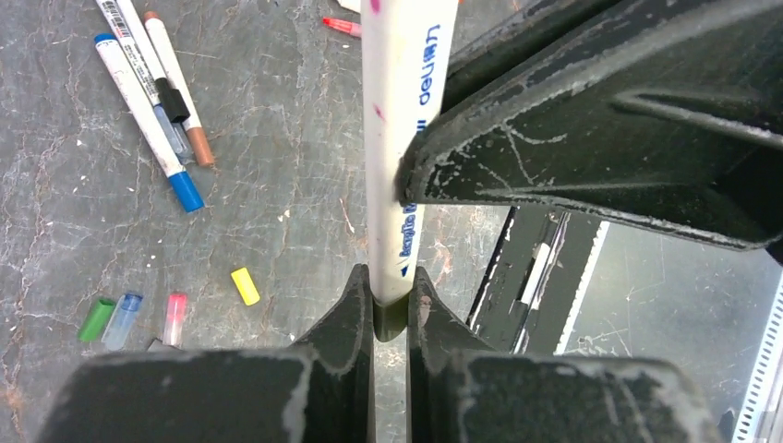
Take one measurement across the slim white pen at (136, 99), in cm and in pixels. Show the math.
Real size ~ 14.2 cm
Opposite edges: (101, 34), (196, 208)
Size in pixels = sqrt((196 - 101)**2 + (208 - 34)**2) = 198 px
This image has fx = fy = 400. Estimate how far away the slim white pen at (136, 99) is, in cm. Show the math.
Distance from the camera = focal length * real size / size in pixels = 400 * 14.2 / 198 = 28.7 cm
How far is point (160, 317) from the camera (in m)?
0.32
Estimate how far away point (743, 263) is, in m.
0.56
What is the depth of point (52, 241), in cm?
29.6
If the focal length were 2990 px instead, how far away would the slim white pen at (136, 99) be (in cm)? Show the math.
Distance from the camera = focal length * real size / size in pixels = 2990 * 14.2 / 198 = 214.4 cm
